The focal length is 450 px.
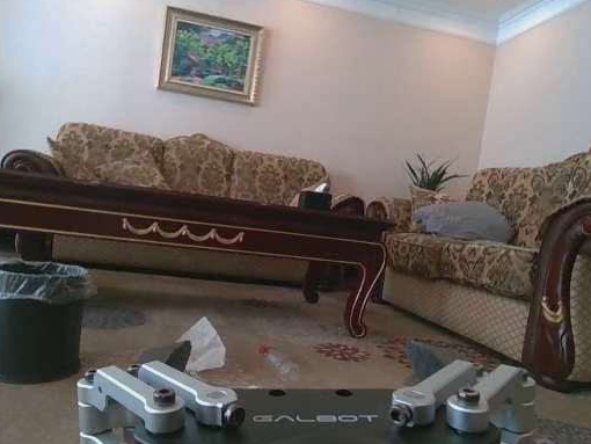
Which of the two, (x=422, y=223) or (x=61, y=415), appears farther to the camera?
(x=422, y=223)

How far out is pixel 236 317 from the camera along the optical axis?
1999mm

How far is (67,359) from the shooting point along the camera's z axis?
43.42 inches

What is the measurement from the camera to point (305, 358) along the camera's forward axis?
1521mm

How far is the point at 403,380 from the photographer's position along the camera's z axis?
143.3cm

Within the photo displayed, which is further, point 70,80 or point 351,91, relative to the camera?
point 351,91

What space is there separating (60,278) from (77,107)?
2.90 meters

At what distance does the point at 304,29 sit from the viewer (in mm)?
3944

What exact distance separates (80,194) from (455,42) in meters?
3.83

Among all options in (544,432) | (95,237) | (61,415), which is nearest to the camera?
(61,415)

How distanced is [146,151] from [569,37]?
332.6cm

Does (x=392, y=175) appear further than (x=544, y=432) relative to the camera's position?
Yes

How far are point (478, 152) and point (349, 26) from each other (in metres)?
1.67

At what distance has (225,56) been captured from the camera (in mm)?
3775

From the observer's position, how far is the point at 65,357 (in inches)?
43.08

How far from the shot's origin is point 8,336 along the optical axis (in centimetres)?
101.8

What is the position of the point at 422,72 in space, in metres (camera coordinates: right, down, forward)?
(1.146, -1.353, 4.230)

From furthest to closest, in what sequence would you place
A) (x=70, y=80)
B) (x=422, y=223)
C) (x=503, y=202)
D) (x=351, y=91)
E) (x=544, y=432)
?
(x=351, y=91), (x=70, y=80), (x=503, y=202), (x=422, y=223), (x=544, y=432)

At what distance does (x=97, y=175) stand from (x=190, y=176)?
2.239 ft

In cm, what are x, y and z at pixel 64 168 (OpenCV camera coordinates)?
(-142.1, -32.8, 274.5)

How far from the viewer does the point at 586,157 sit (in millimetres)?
2345

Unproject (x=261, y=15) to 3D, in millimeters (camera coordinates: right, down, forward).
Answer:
(-288, -1715, 3849)

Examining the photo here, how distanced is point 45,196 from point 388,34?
344.8 centimetres
